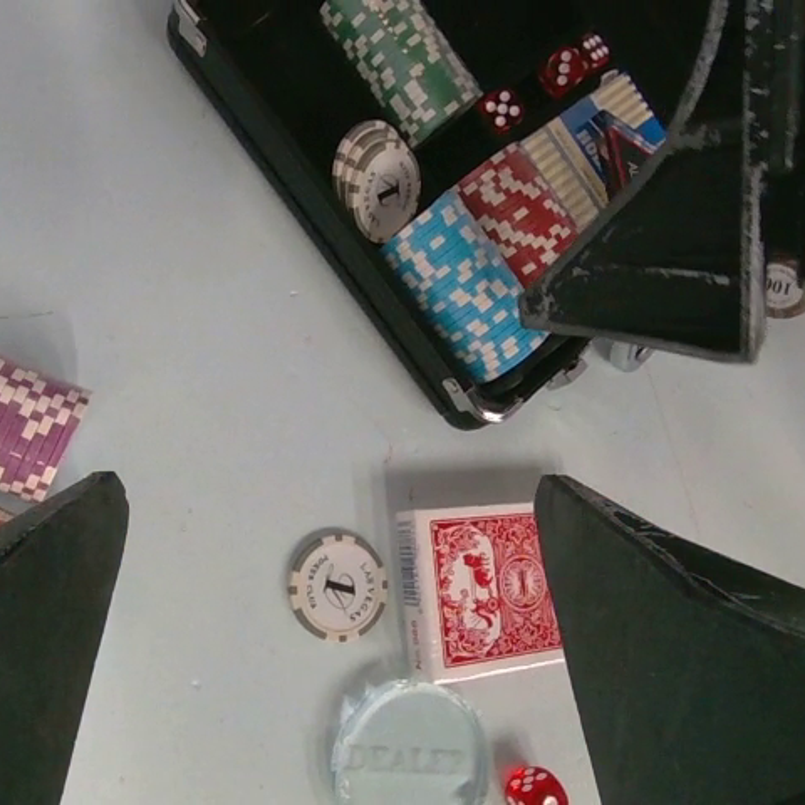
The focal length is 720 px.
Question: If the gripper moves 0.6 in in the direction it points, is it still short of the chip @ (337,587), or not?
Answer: Yes

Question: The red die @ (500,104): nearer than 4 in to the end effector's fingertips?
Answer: No

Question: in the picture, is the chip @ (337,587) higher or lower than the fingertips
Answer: Lower

